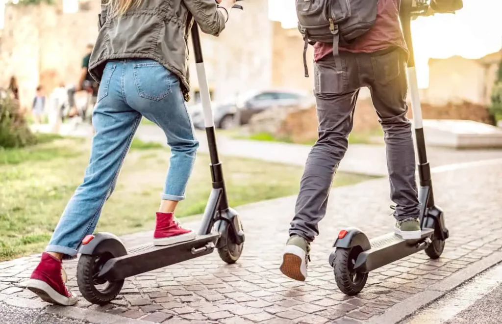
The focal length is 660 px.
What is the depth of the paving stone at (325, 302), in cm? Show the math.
Endpoints: (313, 303), (340, 301)
Physical size ≈ 13.7 cm
Size in pixels = sqrt((340 - 313)^2 + (303 - 301)^2) = 27 px
Distance from the camera = focal length * physical size / size in pixels = 660 * 13.7 / 27 = 334.9 cm
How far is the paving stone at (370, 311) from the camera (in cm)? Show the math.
Endpoints: (359, 309), (384, 310)
Physical size ≈ 12.1 cm
Size in pixels = sqrt((384 - 359)^2 + (310 - 309)^2) = 25 px
Distance from the camera = focal length * physical size / size in pixels = 660 * 12.1 / 25 = 319.4 cm
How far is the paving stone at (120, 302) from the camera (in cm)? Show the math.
Endpoints: (110, 301), (129, 303)
Physical size ≈ 9.2 cm
Size in pixels = sqrt((129 - 110)^2 + (303 - 301)^2) = 19 px
Distance from the camera = focal length * physical size / size in pixels = 660 * 9.2 / 19 = 319.6 cm
